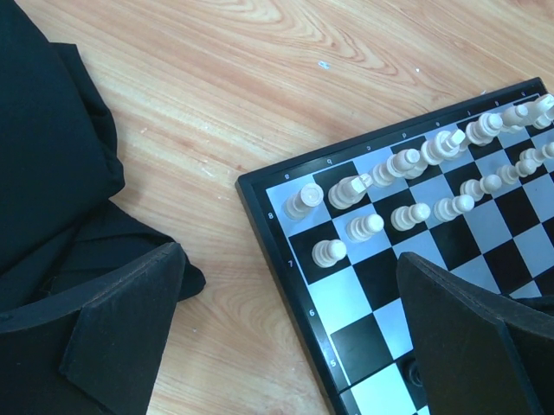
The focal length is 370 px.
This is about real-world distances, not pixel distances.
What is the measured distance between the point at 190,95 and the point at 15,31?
9.8 centimetres

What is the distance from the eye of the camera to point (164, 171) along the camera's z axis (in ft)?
0.778

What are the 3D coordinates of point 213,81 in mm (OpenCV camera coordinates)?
(-44, -87, 259)

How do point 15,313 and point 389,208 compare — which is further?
point 389,208

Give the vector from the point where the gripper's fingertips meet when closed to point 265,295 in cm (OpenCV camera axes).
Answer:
(-1.2, 3.5, 8.4)

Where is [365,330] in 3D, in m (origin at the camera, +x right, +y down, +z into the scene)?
(0.054, 0.075, 0.224)

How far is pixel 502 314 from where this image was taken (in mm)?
79

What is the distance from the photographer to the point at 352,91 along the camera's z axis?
0.283 m

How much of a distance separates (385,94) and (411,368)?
0.651ft

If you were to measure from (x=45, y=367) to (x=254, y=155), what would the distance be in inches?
7.74

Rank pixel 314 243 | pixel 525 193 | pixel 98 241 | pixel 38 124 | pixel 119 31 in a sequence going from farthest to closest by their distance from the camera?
1. pixel 525 193
2. pixel 119 31
3. pixel 314 243
4. pixel 98 241
5. pixel 38 124

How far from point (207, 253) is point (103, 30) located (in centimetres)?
16.3

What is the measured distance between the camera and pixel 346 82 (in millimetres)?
284

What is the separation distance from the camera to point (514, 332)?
69mm

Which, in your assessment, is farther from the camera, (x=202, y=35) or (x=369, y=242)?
(x=202, y=35)

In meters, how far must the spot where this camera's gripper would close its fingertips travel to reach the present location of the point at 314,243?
0.084

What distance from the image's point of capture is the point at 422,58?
0.306 metres

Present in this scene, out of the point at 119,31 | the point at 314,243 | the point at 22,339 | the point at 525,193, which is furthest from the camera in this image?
the point at 525,193

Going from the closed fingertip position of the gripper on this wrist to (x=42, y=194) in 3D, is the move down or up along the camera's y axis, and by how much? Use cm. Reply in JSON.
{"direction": "up", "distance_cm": 2.6}

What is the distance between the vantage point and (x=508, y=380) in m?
0.069

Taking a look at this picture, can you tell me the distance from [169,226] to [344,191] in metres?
0.108

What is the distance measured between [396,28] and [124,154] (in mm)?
237

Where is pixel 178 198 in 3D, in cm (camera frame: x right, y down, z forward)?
(-6.1, -0.6, 23.6)

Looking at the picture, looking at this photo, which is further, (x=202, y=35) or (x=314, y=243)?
(x=202, y=35)

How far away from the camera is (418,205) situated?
8.79 inches

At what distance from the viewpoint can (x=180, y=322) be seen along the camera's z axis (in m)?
0.219

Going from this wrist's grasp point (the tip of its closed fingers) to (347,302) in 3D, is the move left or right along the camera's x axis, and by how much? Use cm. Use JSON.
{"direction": "right", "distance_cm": 3.8}
